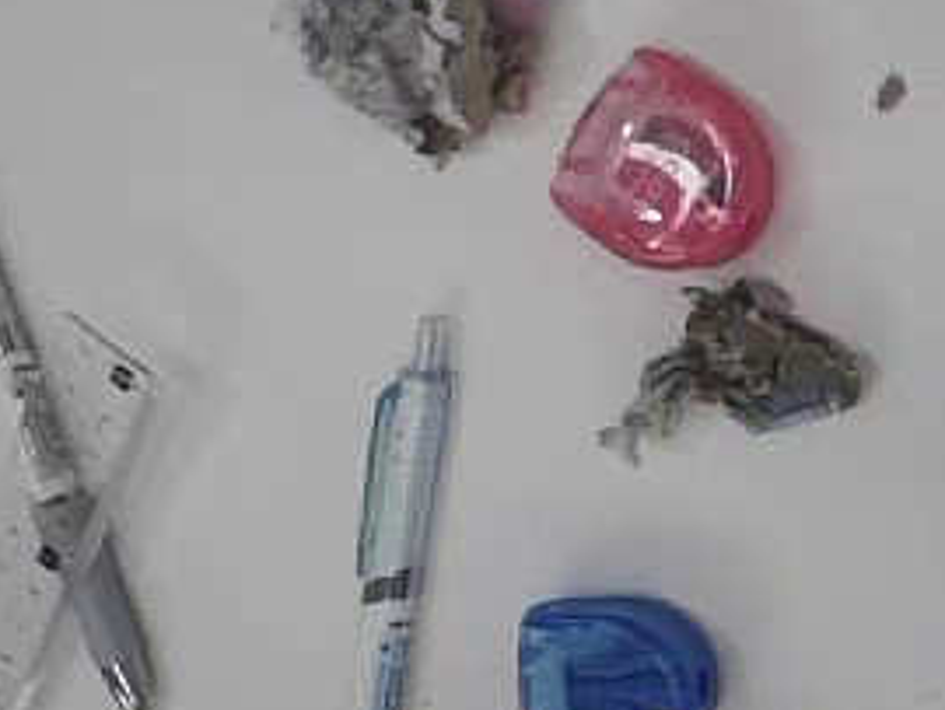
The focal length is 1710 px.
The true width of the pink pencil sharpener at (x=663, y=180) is 4.1 cm.
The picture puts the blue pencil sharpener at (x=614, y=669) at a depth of 34.8 cm.
